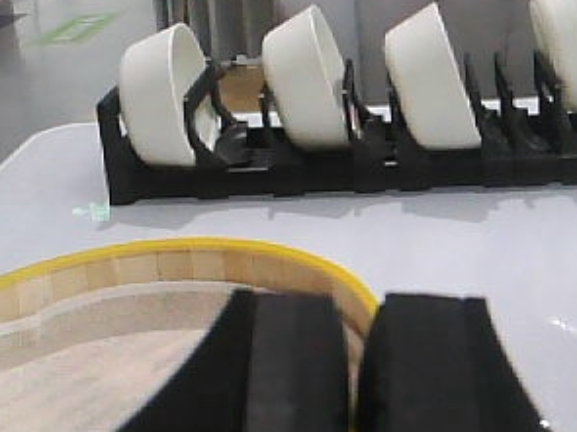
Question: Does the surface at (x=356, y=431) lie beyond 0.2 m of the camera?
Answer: no

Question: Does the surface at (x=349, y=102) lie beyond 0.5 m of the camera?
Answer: yes

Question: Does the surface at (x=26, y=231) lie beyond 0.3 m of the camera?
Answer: yes

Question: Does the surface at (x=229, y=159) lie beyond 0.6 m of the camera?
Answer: yes

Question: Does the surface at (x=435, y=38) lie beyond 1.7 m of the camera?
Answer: no

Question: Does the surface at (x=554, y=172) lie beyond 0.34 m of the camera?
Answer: yes

